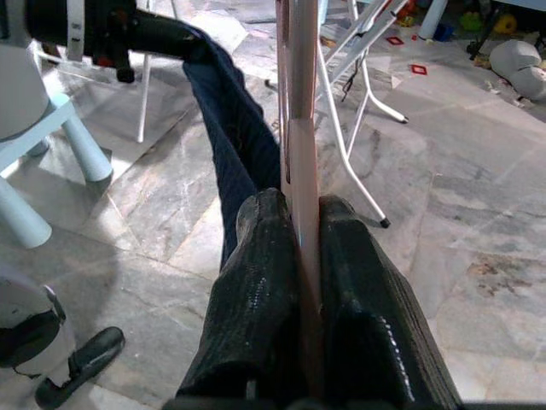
(1) Report the depth value at the spot at (370, 137).
Solution: 139.0 centimetres.
(2) What distance is the spot at (417, 253) from the camera at?
Solution: 108.1 centimetres.
(3) Is the spot at (160, 162) nearer than 210 centimetres to the camera or not?
Solution: Yes.
(4) The spot at (85, 232) closer than 54 centimetres to the lens?
Solution: No.
(5) Distance of the spot at (369, 172) from the lens?
Solution: 127.2 centimetres.
(6) I'm wondering how far the spot at (113, 18) is from the spot at (177, 175).
Solution: 94.9 centimetres.
